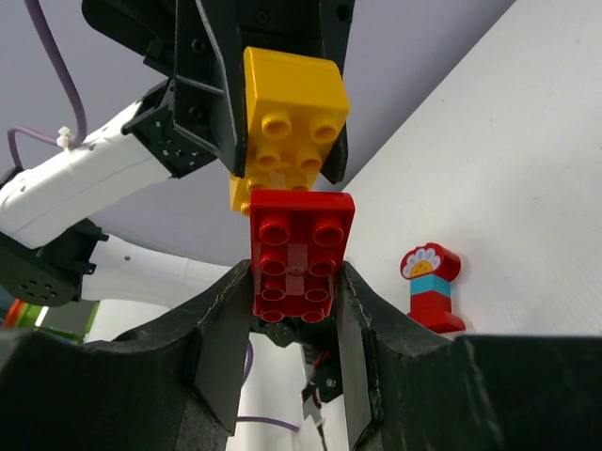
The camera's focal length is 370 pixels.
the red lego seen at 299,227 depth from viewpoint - 11.8 cm
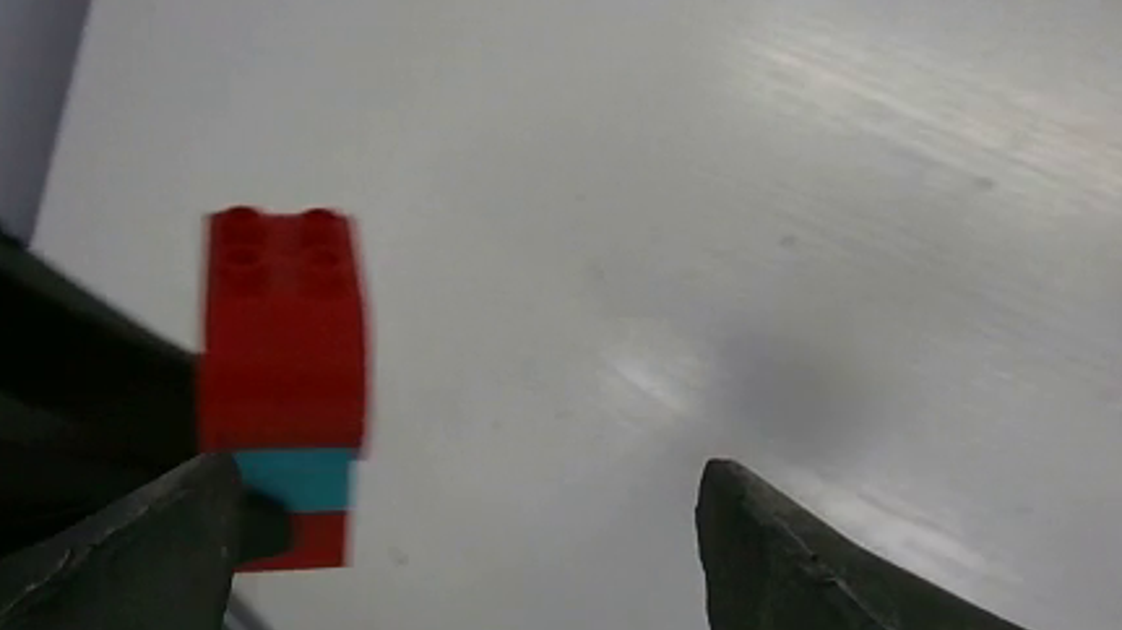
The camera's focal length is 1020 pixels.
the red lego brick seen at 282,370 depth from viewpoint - 19.6 cm
